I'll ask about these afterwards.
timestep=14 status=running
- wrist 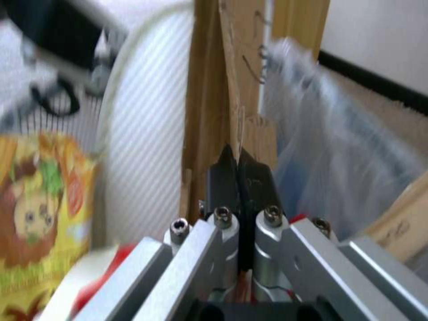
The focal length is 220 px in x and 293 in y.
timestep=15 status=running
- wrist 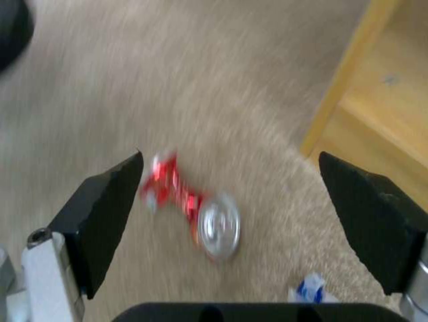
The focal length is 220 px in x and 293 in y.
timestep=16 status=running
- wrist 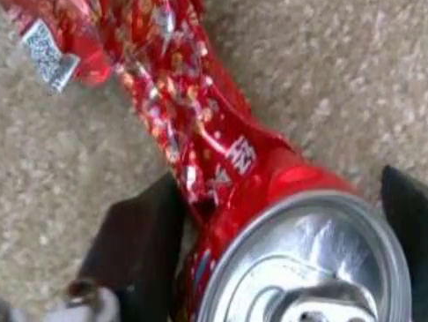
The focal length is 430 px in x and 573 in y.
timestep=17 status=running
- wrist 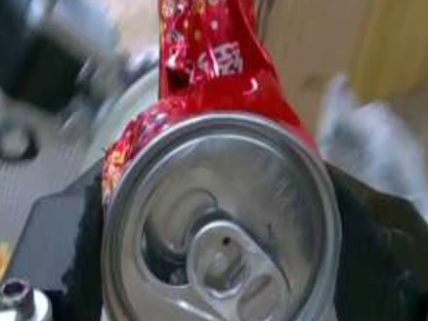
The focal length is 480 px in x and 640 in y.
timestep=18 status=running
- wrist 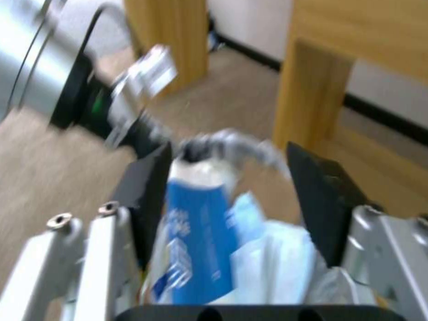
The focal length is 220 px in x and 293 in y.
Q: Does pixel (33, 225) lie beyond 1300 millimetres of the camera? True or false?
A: False.
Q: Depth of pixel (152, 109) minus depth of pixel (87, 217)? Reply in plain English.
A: Pixel (152, 109) is more remote from the camera than pixel (87, 217) by 317 millimetres.
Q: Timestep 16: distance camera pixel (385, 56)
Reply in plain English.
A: Along the camera's viewing axis, pixel (385, 56) is 131 millimetres out.
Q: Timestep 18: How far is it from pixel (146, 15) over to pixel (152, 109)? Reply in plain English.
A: Measured in 3D, the distance from pixel (146, 15) to pixel (152, 109) is 285 millimetres.
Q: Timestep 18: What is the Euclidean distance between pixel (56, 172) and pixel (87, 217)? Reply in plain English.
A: Taking depth into account, pixel (56, 172) and pixel (87, 217) are 227 millimetres apart.
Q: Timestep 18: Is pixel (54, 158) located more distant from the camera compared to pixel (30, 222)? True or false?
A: True.
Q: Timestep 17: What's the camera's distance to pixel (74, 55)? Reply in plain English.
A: Looking through the camera, pixel (74, 55) is about 194 millimetres away.
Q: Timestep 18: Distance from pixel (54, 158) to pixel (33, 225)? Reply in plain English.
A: The segment joining pixel (33, 225) and pixel (54, 158) has a length of 227 millimetres.
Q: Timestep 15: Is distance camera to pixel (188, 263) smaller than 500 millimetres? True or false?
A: True.
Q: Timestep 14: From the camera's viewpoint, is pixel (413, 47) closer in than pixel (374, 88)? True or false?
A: True.
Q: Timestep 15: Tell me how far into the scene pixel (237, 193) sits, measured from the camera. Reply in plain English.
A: From the lens, pixel (237, 193) is about 296 millimetres away.
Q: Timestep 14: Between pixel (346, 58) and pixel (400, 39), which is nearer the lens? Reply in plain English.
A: Comparing pixel (400, 39) with pixel (346, 58), the nearer to the camera is pixel (400, 39).
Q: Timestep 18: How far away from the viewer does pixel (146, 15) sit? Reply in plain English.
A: From where the picture was taken, pixel (146, 15) is about 849 millimetres away.
